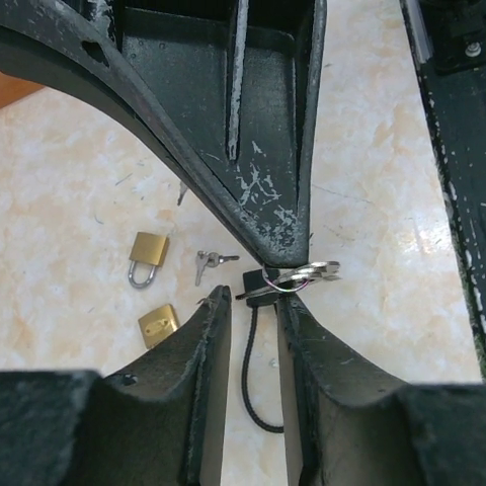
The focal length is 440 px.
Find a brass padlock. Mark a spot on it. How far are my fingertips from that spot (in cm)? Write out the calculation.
Where the fingertips would meet: at (253, 300), depth: about 14.9 cm
Brass padlock: at (152, 243), depth: about 45.0 cm
Ahead = object depth - fingertip depth = 45.0 - 14.9 = 30.1 cm
Right of the fingertips: about -10.4 cm
Down from the fingertips: about -1.9 cm
Total distance = sqrt(ahead^2 + right^2 + down^2) = sqrt(30.1^2 + (-10.4)^2 + (-1.9)^2) = 31.9 cm
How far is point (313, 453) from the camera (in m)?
0.087
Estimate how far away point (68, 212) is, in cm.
51.5
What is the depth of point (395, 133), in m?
0.422
